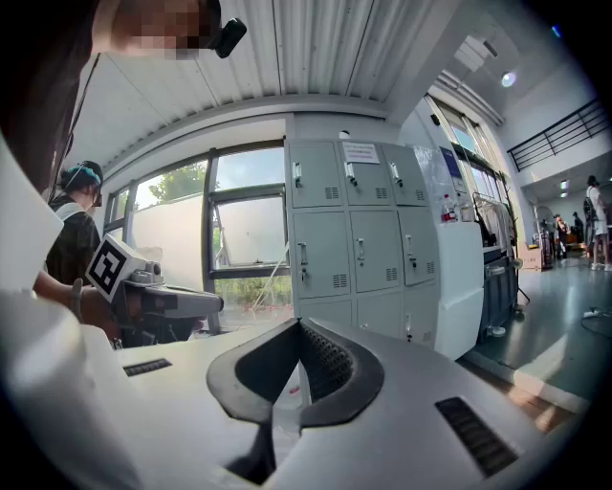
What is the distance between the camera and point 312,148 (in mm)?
748

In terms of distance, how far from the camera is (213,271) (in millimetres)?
1338

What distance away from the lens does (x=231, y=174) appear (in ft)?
4.94

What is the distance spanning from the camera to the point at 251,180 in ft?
4.92

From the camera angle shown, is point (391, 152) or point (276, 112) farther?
point (276, 112)

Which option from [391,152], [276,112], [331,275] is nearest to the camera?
[331,275]

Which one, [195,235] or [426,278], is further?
[195,235]

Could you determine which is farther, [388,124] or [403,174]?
[388,124]

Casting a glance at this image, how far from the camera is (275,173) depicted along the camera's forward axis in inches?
59.69

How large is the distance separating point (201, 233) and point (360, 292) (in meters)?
1.57

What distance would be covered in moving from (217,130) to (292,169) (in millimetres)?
1322

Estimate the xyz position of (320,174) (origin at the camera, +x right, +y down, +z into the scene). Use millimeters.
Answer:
(91, -381, 734)

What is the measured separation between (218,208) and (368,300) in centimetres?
165.1

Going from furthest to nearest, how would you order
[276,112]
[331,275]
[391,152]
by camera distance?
[276,112]
[391,152]
[331,275]

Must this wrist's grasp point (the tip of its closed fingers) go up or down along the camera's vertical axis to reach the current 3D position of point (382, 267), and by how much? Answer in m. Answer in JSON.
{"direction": "down", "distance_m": 0.065}

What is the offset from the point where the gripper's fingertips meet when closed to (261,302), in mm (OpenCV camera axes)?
(-410, 517, 1228)

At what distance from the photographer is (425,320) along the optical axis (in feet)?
2.21

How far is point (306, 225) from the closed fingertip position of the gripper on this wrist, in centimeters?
61.8

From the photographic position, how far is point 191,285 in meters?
1.35

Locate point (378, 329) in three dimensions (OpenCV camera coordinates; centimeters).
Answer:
(40.2, 45.9, 66.6)

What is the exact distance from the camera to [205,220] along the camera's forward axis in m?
1.34

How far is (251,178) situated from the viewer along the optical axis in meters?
1.50

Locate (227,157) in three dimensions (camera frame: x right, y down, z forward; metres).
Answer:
(-0.966, -1.101, 1.528)

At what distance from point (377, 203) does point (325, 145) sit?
1.481 feet

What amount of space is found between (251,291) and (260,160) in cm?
147.4

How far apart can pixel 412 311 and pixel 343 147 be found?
3.438 ft

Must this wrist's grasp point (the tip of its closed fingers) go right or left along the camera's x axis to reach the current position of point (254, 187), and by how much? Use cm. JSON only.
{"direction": "left", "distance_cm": 51.1}
